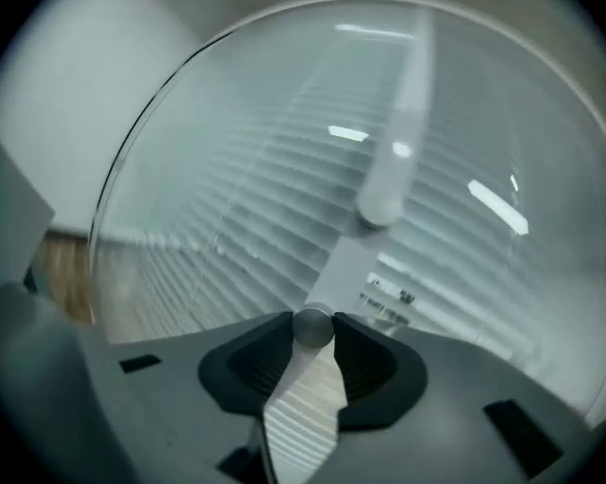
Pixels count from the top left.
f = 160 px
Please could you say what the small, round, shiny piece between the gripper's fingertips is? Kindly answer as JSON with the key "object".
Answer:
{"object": "knob"}
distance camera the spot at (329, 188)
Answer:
About 16.3 cm.
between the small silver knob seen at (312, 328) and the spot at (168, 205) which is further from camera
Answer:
The spot at (168, 205).
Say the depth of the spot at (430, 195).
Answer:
About 12.0 cm.
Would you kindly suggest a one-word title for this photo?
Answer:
Reflections
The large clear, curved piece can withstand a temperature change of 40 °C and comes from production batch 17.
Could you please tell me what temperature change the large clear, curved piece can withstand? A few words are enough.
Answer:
40 °C
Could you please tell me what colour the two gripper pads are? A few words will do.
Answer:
black
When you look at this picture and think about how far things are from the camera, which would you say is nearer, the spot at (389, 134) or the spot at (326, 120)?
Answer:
The spot at (389, 134).
